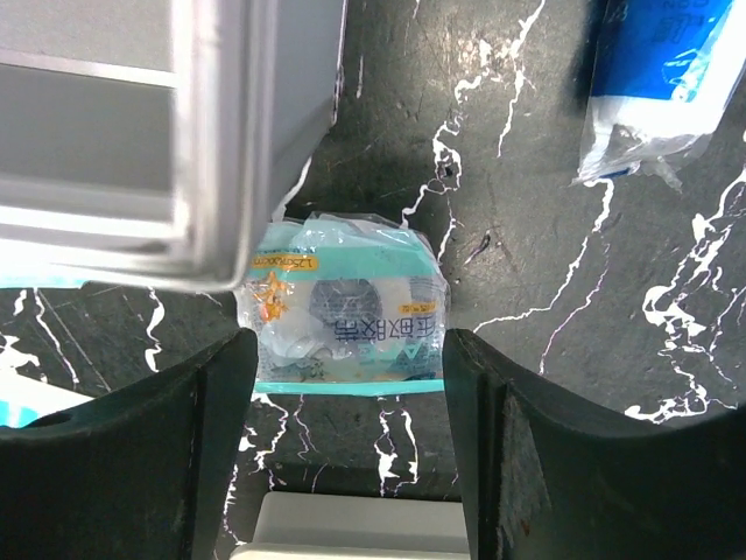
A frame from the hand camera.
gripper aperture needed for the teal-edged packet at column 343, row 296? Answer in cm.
Roughly 7.7 centimeters.
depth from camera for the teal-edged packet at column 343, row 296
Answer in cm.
Roughly 15.4 centimeters.
